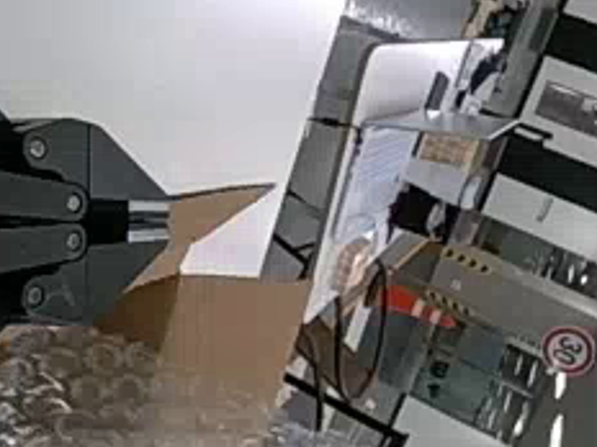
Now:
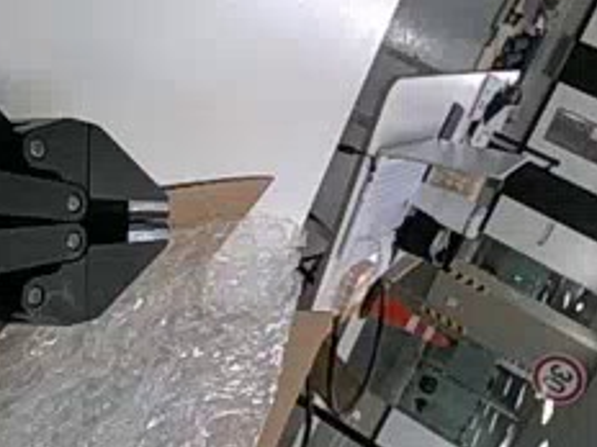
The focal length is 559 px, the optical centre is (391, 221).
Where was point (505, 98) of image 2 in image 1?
[491, 67]
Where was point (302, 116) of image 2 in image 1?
[270, 70]
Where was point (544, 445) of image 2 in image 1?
[559, 419]
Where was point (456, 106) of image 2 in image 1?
[440, 75]
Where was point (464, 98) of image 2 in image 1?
[448, 67]
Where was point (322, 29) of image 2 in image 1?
out of view
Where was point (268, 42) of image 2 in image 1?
out of view
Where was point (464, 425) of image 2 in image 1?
[479, 406]
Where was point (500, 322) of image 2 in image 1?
[506, 300]
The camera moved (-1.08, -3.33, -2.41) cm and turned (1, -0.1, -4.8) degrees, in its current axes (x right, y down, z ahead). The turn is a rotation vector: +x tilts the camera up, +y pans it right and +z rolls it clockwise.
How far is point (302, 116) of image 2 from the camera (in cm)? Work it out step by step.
Same point in image 1: (270, 70)
Lens distortion: small
Without the rotation = (270, 70) rotated by (-1, 0.1, 4.8) degrees = (284, 71)
Shift in y = 71 − 116 = -45 px
Pixels from centre = 71 − 221 = -150 px
Depth = (focal length × move down − pixels from centre × move ahead) / shift = (559 × (-3.33) − (-150) × (-2.41)) / (-45) = (-1861.47 − 361.5) / (-45) = -2222.97 / (-45) = 49.4 cm
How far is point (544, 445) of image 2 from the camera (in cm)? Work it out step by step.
Same point in image 1: (559, 419)
Lens distortion: small
Without the rotation = (559, 419) rotated by (-1, 0.1, 4.8) degrees = (543, 444)
Shift in x = 543 − 544 = -1 px, too small to triangulate
Depth ≈ 847.8 cm
